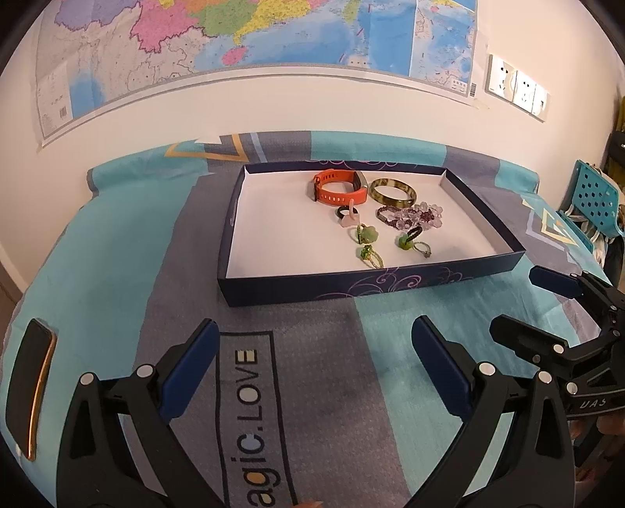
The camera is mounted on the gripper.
Who's closer to the camera, pixel 499,296 or pixel 272,185?
Pixel 499,296
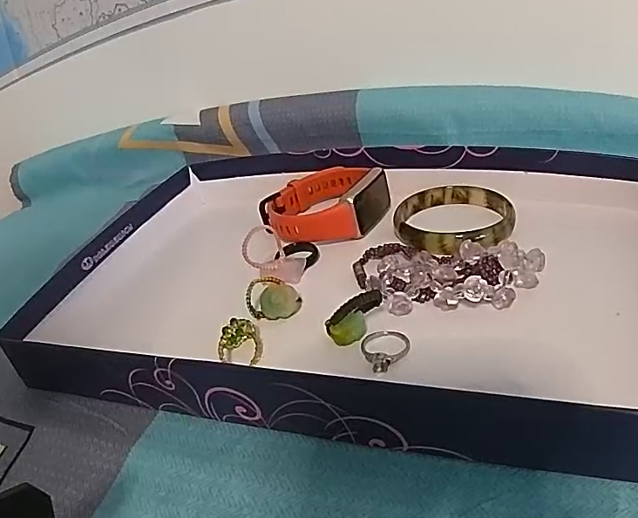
Who's closer to the camera, pixel 133,433 or pixel 457,151?
Pixel 133,433
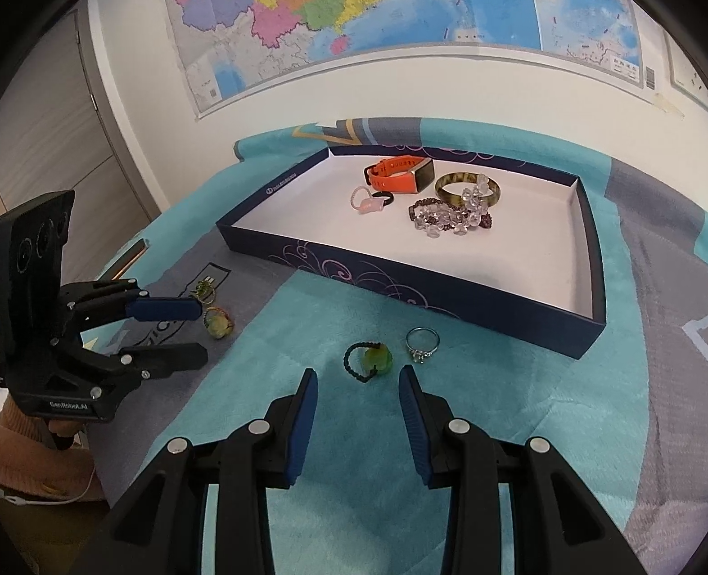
Who's closer to the camera, pixel 277,161 or pixel 295,330?
Pixel 295,330
